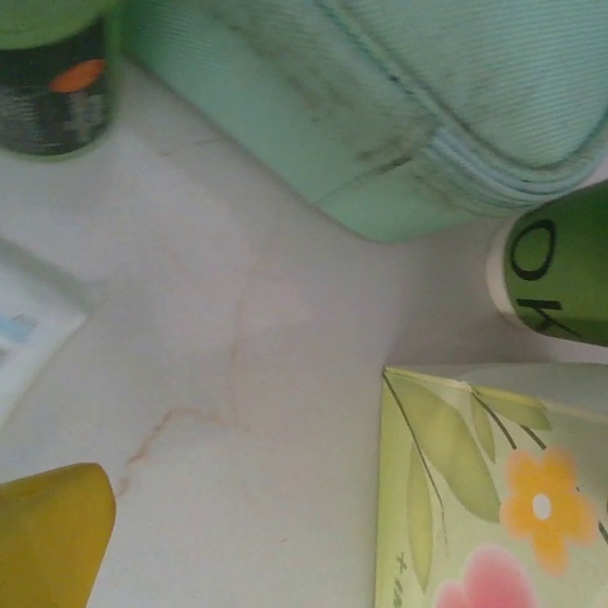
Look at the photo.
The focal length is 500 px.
Q: I need to line up with the mint-green pouch located at (417, 117). How far sideways, in centimetres?
A: Right: 1.5 centimeters.
Q: Quick check: fingertips to the mint-green pouch located at (417, 117), along the approach axis, how far, in centimetres?
A: 6.6 centimeters.
